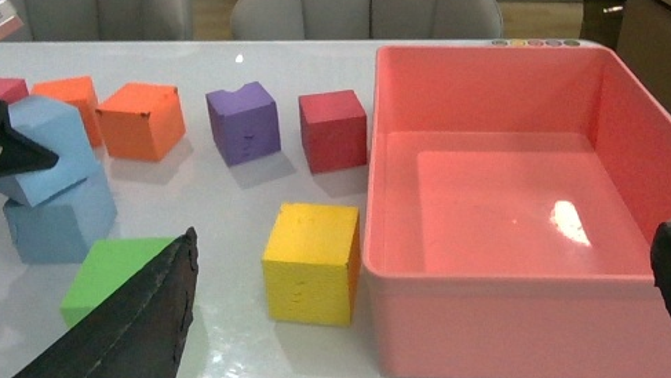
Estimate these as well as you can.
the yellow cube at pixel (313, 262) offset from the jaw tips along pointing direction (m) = 0.196
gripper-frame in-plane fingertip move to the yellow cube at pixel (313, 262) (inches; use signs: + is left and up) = (+1.5, -7.9)
